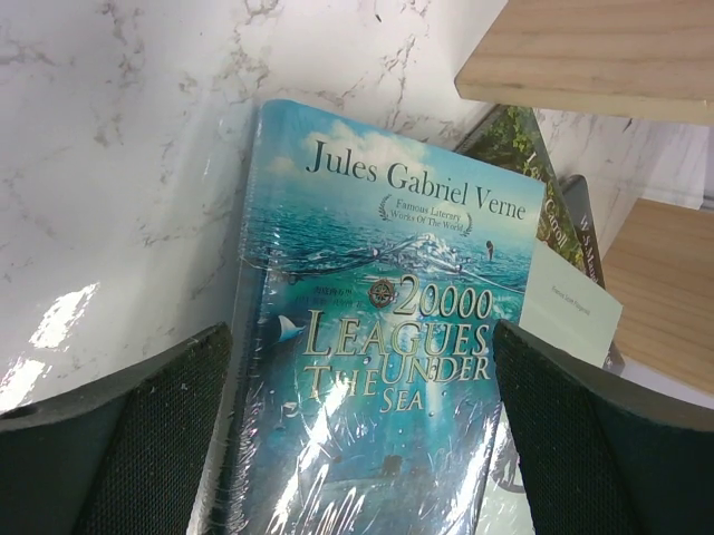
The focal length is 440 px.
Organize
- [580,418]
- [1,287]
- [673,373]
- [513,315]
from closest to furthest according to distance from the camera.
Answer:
[580,418]
[1,287]
[513,315]
[673,373]

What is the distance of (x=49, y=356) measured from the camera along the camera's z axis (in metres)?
0.15

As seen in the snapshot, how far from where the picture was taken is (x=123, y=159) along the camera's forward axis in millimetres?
150

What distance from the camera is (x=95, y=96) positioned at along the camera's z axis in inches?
5.43

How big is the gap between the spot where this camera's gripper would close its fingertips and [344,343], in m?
0.04

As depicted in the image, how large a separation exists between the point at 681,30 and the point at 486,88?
8.6 centimetres

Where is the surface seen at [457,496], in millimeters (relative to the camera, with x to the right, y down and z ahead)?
(52, 124, 237)

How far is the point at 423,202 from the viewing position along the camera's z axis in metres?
0.20

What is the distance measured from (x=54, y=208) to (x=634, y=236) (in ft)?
1.90

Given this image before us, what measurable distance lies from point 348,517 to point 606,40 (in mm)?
255

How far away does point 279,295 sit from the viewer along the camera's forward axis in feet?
0.55

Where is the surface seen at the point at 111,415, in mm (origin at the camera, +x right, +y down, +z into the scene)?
(-45, 26, 77)

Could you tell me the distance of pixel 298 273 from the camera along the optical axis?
170mm

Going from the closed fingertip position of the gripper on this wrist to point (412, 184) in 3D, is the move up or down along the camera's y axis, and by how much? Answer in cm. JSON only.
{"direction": "up", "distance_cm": 5.5}

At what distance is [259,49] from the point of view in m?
0.17

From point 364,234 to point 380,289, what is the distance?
2.6 centimetres

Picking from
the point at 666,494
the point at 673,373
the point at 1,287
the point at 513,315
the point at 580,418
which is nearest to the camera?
the point at 666,494

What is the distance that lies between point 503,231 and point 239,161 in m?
0.13

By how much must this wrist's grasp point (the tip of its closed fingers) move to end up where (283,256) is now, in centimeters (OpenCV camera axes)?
(-2.8, -2.3, 1.7)

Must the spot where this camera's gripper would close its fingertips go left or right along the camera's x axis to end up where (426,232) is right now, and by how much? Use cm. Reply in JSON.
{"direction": "right", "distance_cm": 3.0}

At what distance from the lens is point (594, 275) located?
407mm

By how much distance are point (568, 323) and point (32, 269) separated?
0.31 meters

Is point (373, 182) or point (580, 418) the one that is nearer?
point (580, 418)

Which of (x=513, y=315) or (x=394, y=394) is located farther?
(x=513, y=315)

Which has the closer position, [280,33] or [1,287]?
[1,287]

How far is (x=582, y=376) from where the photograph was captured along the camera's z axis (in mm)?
91

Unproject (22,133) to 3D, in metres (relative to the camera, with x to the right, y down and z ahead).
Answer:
(-0.102, -0.041, 0.129)
